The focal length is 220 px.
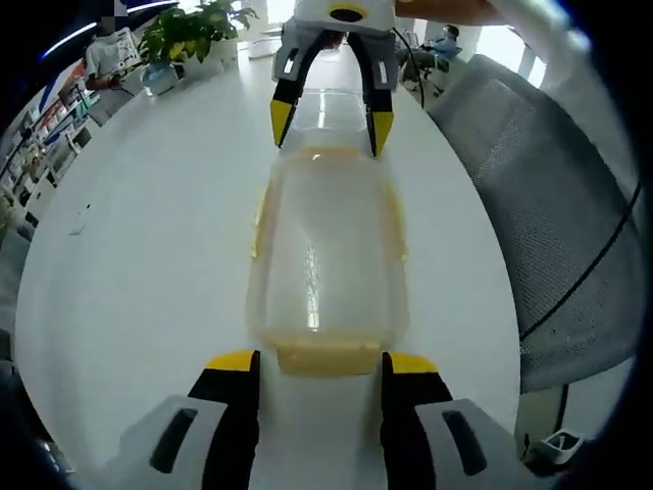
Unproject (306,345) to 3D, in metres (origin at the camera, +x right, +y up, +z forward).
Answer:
(-0.012, -0.062, 0.133)

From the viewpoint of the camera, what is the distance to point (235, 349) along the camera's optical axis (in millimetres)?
131

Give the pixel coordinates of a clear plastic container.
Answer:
(324, 245)

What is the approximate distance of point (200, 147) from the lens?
9.21 inches

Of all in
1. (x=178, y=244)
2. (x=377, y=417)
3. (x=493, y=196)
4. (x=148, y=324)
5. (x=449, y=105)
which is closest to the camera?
(x=377, y=417)

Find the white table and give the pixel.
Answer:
(133, 225)

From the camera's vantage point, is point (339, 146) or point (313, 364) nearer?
point (313, 364)

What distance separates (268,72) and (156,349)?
0.59 m

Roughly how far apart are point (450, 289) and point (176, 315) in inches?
8.80

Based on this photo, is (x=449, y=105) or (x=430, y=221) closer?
(x=430, y=221)

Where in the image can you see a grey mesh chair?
[531, 225]

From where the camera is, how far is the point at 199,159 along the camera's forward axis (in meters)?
0.22

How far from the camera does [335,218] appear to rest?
180mm

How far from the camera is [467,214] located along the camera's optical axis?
189mm

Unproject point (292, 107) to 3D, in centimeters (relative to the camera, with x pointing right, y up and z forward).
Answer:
(-3.0, 13.4, 16.6)

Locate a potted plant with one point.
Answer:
(189, 36)

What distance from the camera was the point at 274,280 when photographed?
155mm

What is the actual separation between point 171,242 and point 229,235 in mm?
64

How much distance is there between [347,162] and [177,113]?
40.8cm

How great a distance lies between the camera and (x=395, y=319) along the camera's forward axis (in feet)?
0.47

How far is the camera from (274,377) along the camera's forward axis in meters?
0.12
